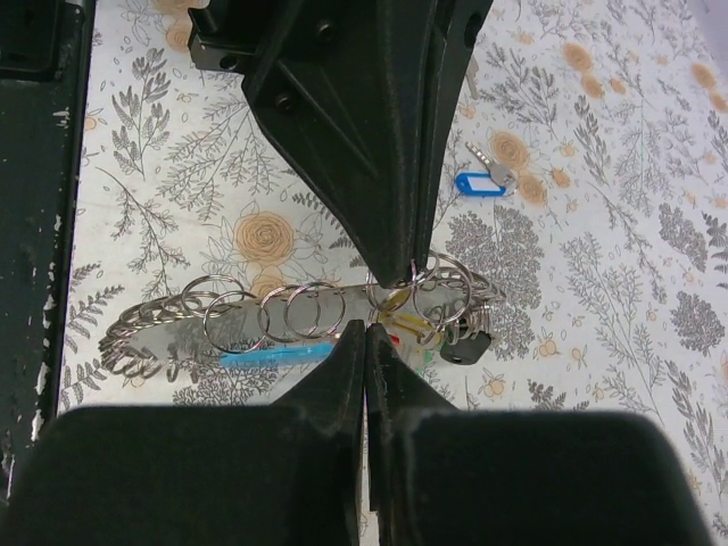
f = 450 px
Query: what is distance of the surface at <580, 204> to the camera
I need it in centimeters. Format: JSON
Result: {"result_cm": 40.3}
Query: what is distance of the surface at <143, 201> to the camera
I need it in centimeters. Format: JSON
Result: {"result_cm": 28.3}
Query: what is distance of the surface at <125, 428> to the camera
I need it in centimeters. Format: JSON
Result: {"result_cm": 3.3}
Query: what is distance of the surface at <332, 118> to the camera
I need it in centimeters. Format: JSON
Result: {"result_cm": 13.9}
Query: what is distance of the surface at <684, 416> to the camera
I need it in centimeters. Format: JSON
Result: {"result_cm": 35.5}
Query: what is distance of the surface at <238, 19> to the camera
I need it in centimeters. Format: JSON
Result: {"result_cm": 13.8}
